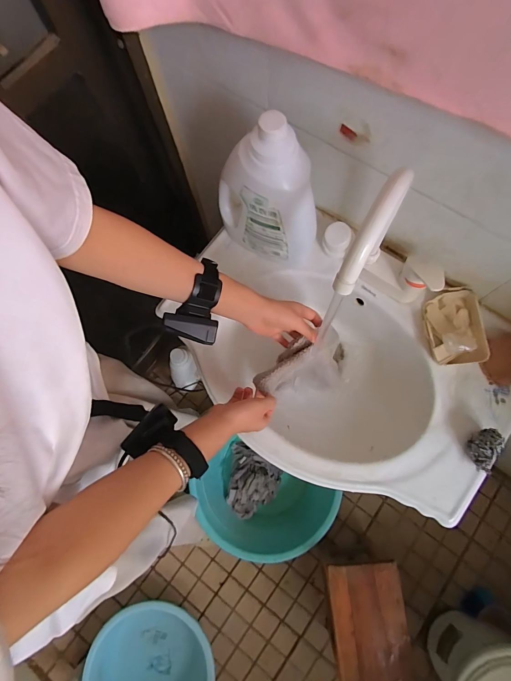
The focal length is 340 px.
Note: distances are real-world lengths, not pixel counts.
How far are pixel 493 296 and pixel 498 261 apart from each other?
0.084 m

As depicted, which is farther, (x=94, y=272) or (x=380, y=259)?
(x=380, y=259)

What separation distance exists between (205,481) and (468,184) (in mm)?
1112

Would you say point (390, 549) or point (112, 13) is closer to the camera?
point (112, 13)

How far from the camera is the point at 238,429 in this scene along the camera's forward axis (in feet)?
1.501

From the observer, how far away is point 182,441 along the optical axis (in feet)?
1.281

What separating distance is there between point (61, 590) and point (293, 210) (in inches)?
18.95

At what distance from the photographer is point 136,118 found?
0.664 m

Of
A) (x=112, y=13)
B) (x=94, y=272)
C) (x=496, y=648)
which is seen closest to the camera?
(x=94, y=272)

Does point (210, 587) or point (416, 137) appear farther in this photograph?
point (210, 587)

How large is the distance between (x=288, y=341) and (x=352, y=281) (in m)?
0.206

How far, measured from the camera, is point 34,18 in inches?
18.98

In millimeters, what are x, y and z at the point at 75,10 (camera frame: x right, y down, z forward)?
(-263, -483, 496)

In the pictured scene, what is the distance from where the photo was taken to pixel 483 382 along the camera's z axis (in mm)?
564

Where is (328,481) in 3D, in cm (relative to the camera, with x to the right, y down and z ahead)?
(11.4, 22.0, 53.0)

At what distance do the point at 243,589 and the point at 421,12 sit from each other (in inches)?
57.17

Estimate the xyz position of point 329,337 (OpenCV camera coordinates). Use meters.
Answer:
(0.116, -0.004, 0.528)

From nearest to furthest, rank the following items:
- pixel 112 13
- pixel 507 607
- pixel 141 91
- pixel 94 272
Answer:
pixel 94 272 → pixel 112 13 → pixel 141 91 → pixel 507 607

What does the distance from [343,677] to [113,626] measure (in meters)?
0.730

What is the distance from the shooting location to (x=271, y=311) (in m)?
0.466

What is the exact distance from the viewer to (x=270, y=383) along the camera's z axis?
0.520 m

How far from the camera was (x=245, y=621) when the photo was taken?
1.136 meters

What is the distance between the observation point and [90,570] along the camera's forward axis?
0.277 meters
